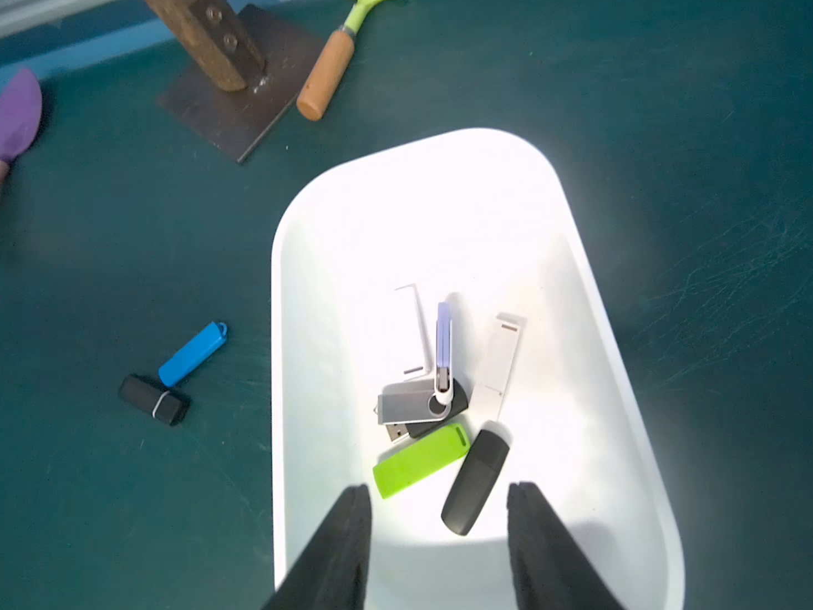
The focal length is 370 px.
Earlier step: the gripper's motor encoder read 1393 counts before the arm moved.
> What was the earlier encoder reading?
1393 counts
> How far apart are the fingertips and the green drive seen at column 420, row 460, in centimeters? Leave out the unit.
13.5
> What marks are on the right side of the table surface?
Fine, pale scratches run across the dark green surface.
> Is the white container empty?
No, it isn't
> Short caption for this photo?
USB drives in and beside a white bin
